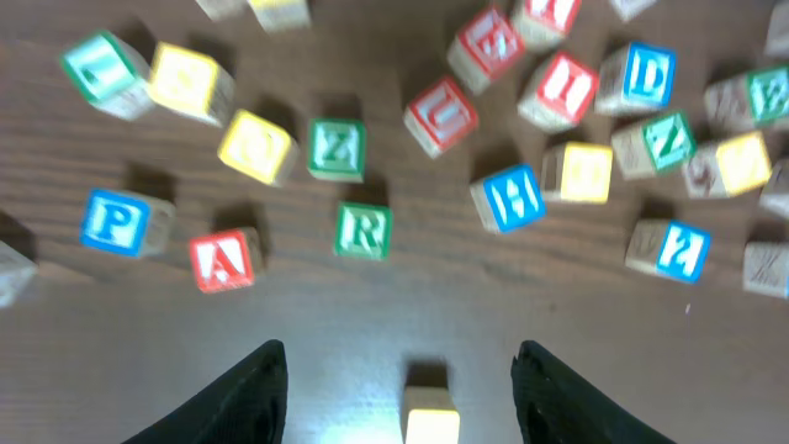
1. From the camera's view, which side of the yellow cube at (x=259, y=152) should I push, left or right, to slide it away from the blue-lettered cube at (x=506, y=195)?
right
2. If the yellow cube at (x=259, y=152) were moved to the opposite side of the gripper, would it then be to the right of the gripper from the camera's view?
yes
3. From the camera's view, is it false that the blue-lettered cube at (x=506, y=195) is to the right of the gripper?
no
